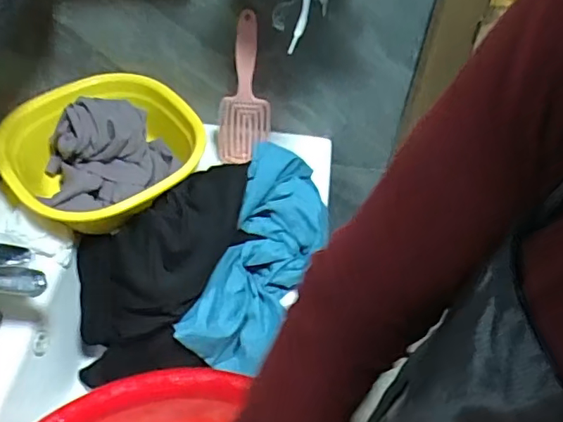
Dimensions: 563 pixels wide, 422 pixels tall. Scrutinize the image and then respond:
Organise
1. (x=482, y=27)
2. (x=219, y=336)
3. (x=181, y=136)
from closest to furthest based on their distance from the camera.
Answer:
(x=219, y=336), (x=482, y=27), (x=181, y=136)

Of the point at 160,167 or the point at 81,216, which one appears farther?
the point at 160,167

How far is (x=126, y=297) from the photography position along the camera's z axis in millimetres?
675

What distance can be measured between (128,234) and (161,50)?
0.882 ft

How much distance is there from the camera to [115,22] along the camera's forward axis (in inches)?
27.84

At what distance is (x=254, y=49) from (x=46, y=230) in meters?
0.374

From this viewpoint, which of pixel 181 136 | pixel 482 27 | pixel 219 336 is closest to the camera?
pixel 219 336

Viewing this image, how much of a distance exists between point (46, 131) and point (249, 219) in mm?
337

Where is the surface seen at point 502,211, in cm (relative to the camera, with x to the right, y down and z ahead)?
(10.4, 0.0, 24.9)

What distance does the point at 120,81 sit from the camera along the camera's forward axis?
2.646 ft

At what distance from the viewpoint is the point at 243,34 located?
736mm

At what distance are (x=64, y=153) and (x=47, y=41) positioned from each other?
0.547ft

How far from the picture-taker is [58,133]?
73.2 centimetres

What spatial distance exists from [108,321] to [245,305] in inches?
7.13

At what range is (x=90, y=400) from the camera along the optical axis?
461mm

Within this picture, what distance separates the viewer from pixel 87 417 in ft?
1.508

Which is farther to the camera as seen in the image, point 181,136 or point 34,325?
point 181,136

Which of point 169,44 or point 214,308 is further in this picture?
point 169,44

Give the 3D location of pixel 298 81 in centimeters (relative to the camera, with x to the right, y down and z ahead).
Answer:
(2.5, -19.0, 77.7)

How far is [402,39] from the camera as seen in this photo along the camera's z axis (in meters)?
0.735

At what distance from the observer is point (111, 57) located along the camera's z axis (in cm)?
79.0

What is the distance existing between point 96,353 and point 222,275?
23.8 cm

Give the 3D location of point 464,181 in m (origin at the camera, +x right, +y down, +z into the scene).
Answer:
(0.093, -0.015, 0.269)
